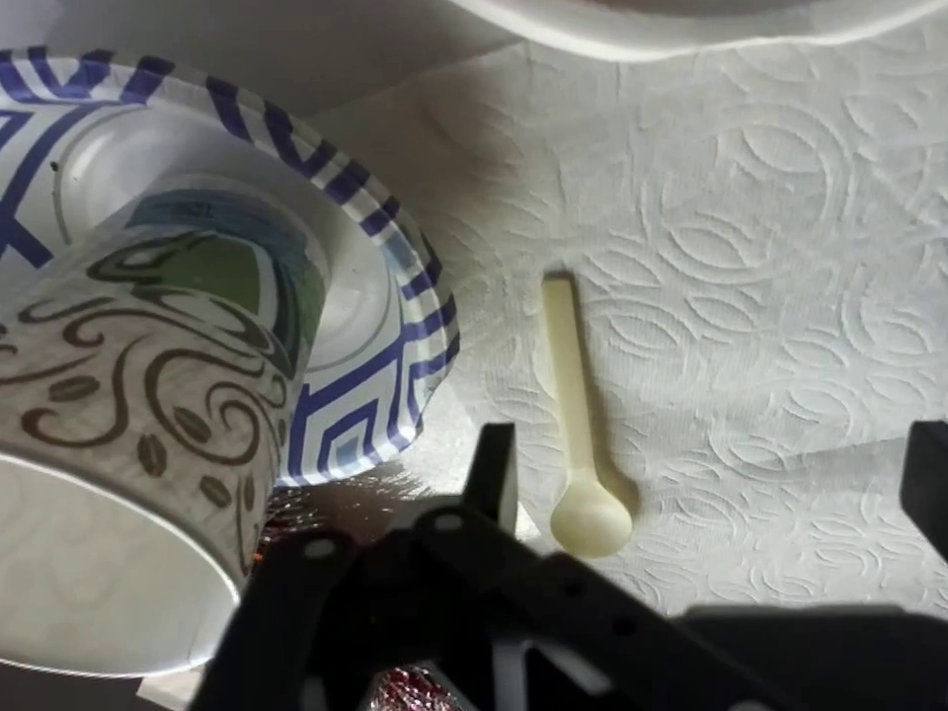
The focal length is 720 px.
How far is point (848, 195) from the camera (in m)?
0.20
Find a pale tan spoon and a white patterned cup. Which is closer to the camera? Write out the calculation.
Pale tan spoon: at (592, 524), depth ≈ 30.2 cm
White patterned cup: at (122, 373), depth ≈ 14.2 cm
Depths: 14.2 < 30.2
Closer to the camera: white patterned cup
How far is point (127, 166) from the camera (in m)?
0.21
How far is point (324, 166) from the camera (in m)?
0.17
